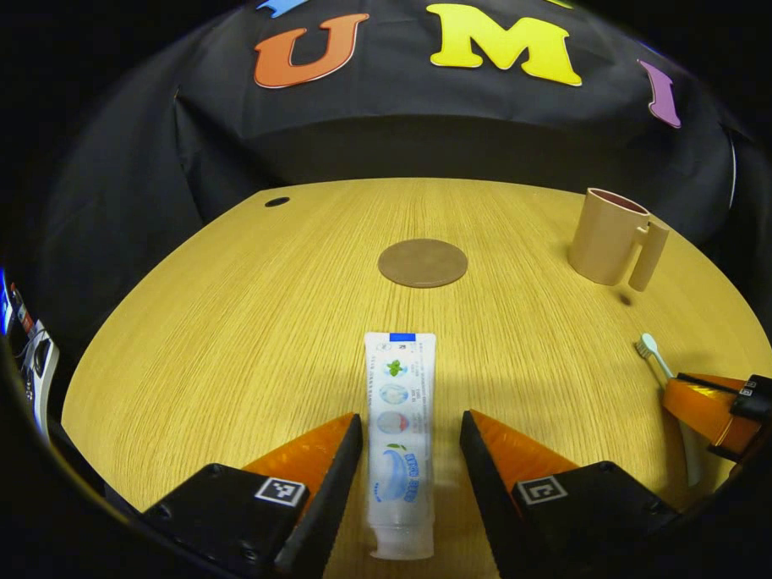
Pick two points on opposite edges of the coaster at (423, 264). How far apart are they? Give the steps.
Actual span ≈ 9.3 cm
Opposite edges: (377, 263), (468, 263)
Apparent span = 468 - 377 = 91 px
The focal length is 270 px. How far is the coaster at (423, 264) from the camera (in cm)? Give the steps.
Distance from the camera = focal length × actual span / apparent span = 270 × 9.3 / 91 = 27.6 cm
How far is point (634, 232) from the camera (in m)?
0.185
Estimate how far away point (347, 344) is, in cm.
18.9
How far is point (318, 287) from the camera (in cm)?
24.0
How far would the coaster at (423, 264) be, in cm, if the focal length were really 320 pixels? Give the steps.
Distance from the camera = focal length × actual span / apparent span = 320 × 9.3 / 91 = 32.7 cm
